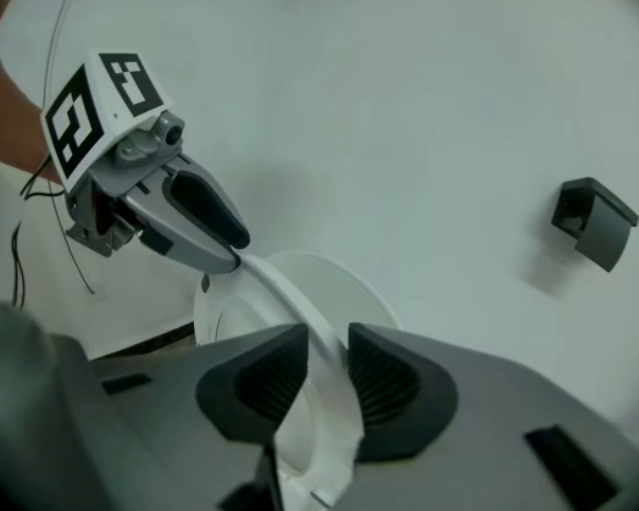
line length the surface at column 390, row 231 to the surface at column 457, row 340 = 13.8 inches
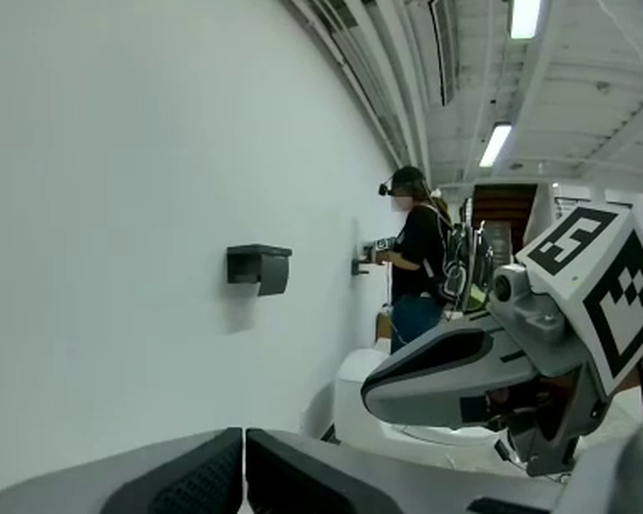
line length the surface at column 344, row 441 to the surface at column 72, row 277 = 48.0 inches
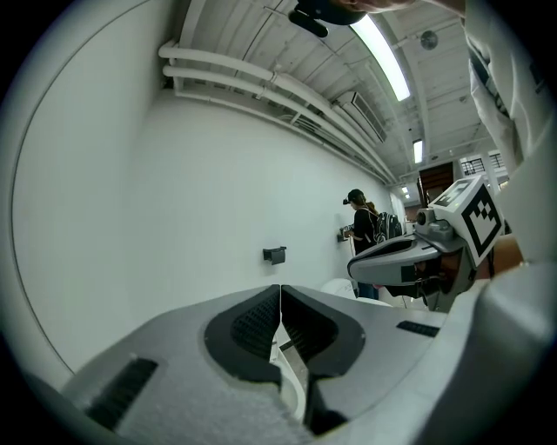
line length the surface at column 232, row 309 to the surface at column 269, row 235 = 43.1 inches
